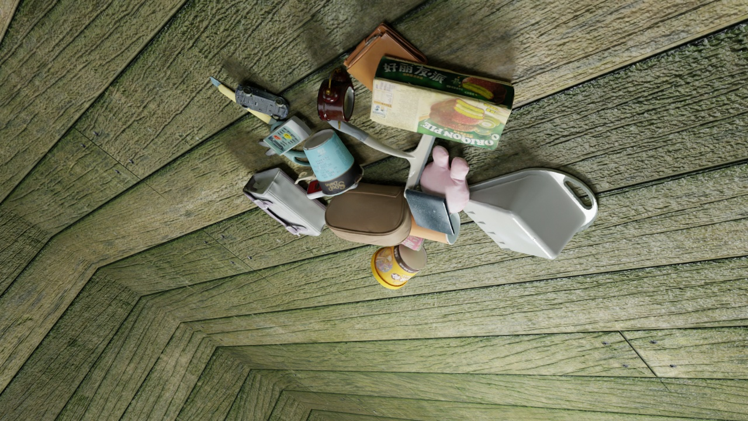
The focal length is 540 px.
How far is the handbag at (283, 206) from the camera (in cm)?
140.9
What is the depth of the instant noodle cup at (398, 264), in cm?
141.5
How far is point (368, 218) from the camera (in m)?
1.210
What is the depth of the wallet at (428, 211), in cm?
117.6
